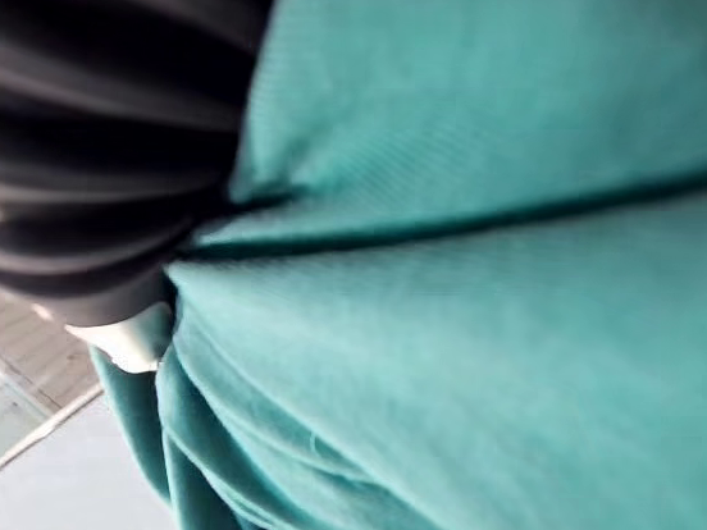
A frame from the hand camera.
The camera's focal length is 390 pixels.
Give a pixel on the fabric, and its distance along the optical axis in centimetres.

[474, 286], 5.3 centimeters

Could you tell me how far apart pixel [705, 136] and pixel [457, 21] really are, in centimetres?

2.9

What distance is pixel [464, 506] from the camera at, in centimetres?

6.1

